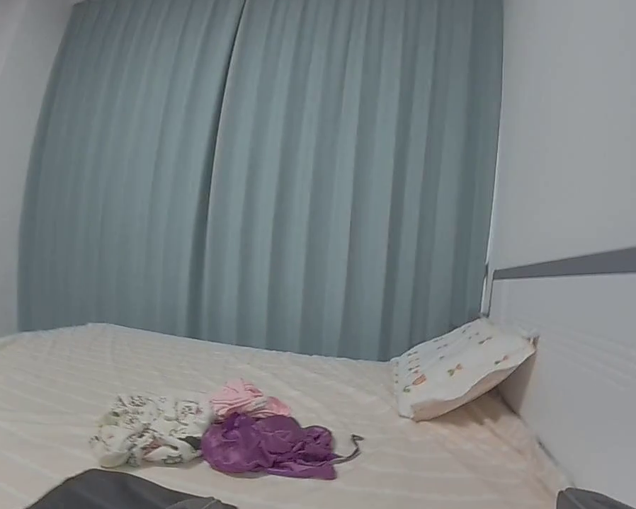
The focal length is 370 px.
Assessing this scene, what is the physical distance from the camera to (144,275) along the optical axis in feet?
7.334

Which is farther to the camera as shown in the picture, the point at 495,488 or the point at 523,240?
the point at 523,240

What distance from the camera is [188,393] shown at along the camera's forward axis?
98.7cm

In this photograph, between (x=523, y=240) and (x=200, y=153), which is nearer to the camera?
(x=523, y=240)

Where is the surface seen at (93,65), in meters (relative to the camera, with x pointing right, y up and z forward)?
(-1.720, 1.458, 2.513)

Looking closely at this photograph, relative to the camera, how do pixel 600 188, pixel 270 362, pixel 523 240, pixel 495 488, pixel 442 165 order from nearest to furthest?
pixel 495 488 → pixel 600 188 → pixel 523 240 → pixel 270 362 → pixel 442 165

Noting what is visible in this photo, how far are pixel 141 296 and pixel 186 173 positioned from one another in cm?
80.1

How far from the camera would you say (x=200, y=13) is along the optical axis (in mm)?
2312

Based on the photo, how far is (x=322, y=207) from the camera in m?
1.986

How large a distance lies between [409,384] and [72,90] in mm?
3141

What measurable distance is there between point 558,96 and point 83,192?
2.751m

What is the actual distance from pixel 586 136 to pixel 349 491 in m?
0.886

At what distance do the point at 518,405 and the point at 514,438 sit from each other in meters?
0.168

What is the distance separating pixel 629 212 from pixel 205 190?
2088mm

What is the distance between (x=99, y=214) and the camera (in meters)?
2.359

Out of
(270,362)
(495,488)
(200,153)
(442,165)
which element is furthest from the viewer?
(200,153)

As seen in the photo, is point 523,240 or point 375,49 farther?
point 375,49

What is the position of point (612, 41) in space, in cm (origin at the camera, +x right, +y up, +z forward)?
(56.4, 46.4, 55.7)

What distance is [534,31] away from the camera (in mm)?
1190

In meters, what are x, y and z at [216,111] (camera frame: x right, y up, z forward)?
(-0.624, 0.869, 2.206)

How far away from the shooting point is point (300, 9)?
214.2 centimetres

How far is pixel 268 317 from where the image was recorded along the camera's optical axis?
6.594 ft

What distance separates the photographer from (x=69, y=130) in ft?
8.211
